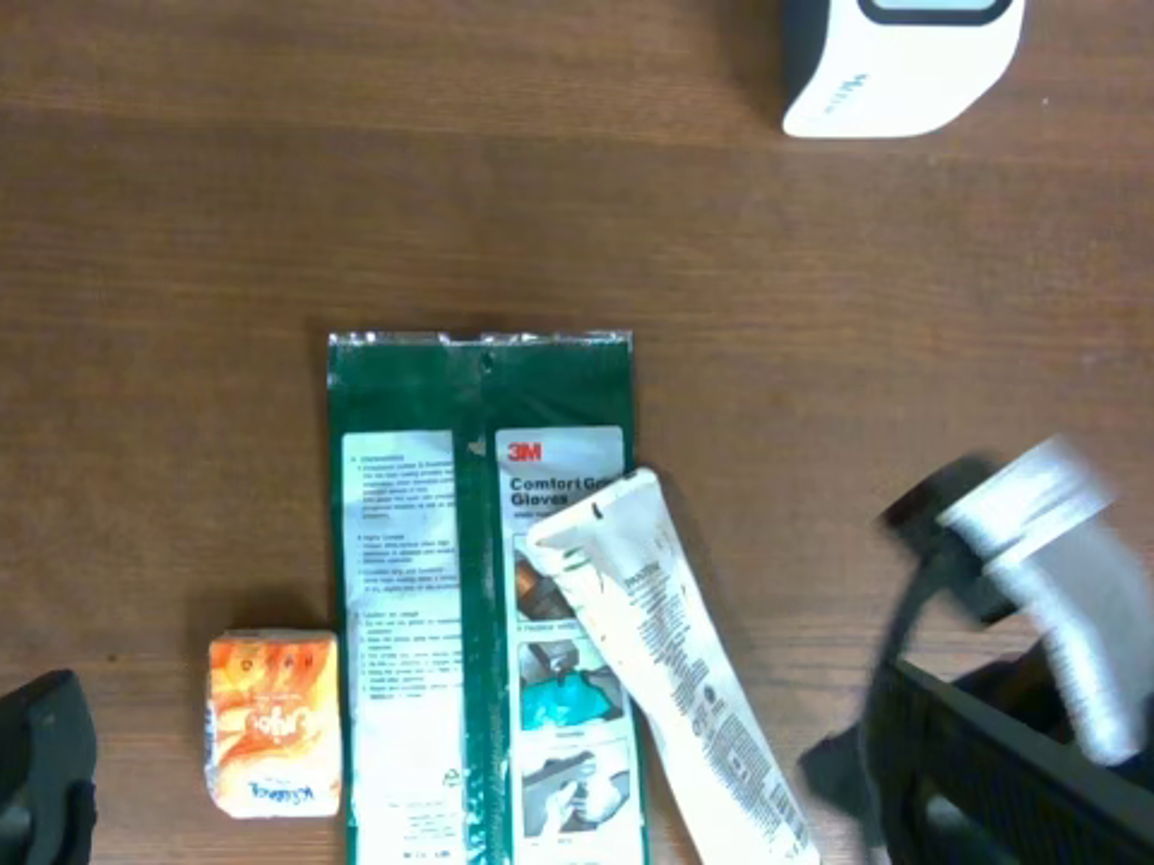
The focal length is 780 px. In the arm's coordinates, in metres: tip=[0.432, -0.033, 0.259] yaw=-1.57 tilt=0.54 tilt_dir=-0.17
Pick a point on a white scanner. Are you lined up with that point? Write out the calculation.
White scanner: at (895, 61)
Spot straight below the gripper: (422, 554)
Offset right in the image ≈ 0.200 m
Offset up in the image ≈ 0.218 m
Image right, in the arm's axes = (cos(yaw), sin(yaw)) = (cos(-1.57), sin(-1.57)) = (0.001, -1.000)
Image up, in the arm's axes = (-sin(yaw), cos(yaw)) = (1.000, 0.001)
Move = offset right * image right + offset up * image up = 0.200 * (0.001, -1.000) + 0.218 * (1.000, 0.001) = (0.218, -0.200) m
New position = tip + move = (0.432, -0.033) + (0.218, -0.200) = (0.650, -0.233) m
Length of the move = sqrt(0.218^2 + (-0.200)^2) = 0.296 m
Lined up (within 0.02 m)? 0.296 >= 0.02, so no
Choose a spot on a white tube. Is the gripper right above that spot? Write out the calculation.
White tube: at (607, 549)
Spot straight below the gripper: (422, 554)
Offset right in the image ≈ 0.083 m
Offset up in the image ≈ 0.003 m
Image right, in the arm's axes = (cos(yaw), sin(yaw)) = (cos(-1.57), sin(-1.57)) = (0.001, -1.000)
Image up, in the arm's axes = (-sin(yaw), cos(yaw)) = (1.000, 0.001)
Move = offset right * image right + offset up * image up = 0.083 * (0.001, -1.000) + 0.003 * (1.000, 0.001) = (0.003, -0.083) m
New position = tip + move = (0.432, -0.033) + (0.003, -0.083) = (0.435, -0.116) m
Length of the move = sqrt(0.003^2 + (-0.083)^2) = 0.083 m
Lined up (within 0.02 m)? 0.083 >= 0.02, so no
